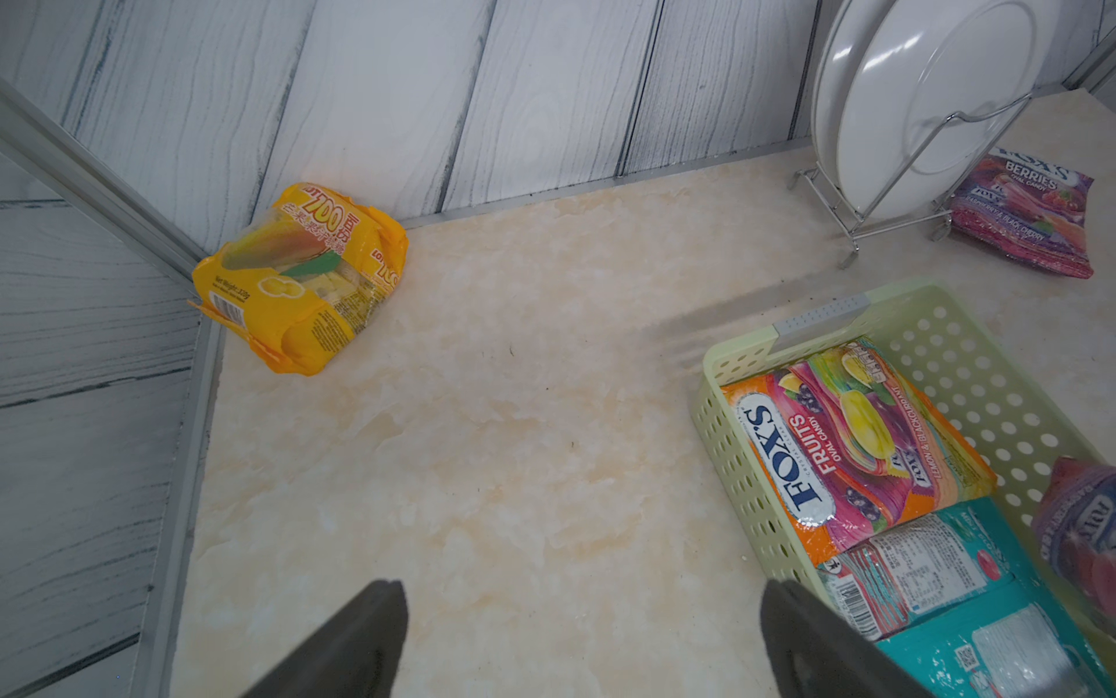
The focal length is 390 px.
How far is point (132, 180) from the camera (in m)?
0.37
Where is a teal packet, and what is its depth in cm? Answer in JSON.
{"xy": [932, 563], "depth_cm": 26.7}
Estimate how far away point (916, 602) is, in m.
0.26
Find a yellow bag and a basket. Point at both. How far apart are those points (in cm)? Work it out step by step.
Yellow bag: pixel (296, 284), depth: about 35.2 cm
Basket: pixel (936, 342), depth: about 31.1 cm
Difference across the image: about 54.2 cm
Depth difference = 35.2 - 31.1 = 4.1 cm
Straight-line distance = sqrt(difference across the image^2 + depth difference^2) = sqrt(54.2^2 + 4.1^2) = 54.4 cm
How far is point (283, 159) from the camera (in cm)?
39.0
